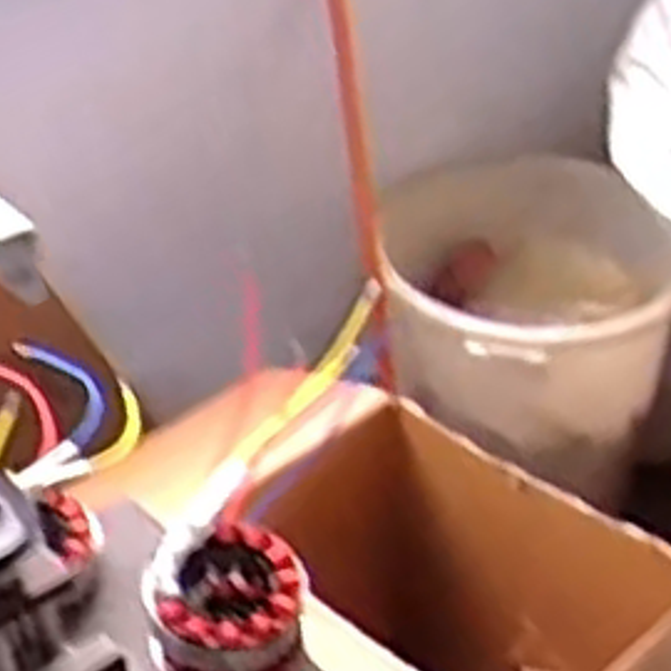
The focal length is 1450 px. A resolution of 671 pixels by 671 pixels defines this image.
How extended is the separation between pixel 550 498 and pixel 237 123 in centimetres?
59.1

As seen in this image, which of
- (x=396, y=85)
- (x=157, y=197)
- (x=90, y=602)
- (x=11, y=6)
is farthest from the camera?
(x=396, y=85)

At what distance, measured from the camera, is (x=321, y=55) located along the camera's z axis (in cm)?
168.8

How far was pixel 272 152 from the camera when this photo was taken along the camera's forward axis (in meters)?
1.732

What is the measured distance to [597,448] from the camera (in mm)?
1786

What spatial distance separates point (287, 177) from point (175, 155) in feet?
0.467

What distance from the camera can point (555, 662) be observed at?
147.7cm

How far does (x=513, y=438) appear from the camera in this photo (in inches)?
69.52

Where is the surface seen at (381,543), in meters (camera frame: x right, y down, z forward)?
(0.050, 0.226, 1.568)

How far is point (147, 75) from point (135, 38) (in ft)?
0.146

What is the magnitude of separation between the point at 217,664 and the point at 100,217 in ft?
3.102

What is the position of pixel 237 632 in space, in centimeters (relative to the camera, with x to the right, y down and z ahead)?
(-5.4, 16.3, 79.1)

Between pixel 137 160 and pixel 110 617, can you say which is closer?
pixel 110 617

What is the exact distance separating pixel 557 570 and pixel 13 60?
30.39 inches

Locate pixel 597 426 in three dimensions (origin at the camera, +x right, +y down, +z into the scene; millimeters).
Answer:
(318, 110, 1747)

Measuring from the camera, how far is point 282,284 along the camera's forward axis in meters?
1.784

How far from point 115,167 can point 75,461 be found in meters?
0.774

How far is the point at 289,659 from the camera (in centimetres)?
82.3

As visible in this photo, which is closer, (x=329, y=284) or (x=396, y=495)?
(x=396, y=495)

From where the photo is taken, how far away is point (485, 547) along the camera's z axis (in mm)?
1485

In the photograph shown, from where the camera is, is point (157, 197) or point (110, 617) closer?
point (110, 617)

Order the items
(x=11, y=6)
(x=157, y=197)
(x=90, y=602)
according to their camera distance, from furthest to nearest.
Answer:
(x=157, y=197) → (x=11, y=6) → (x=90, y=602)

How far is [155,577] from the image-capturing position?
2.659ft
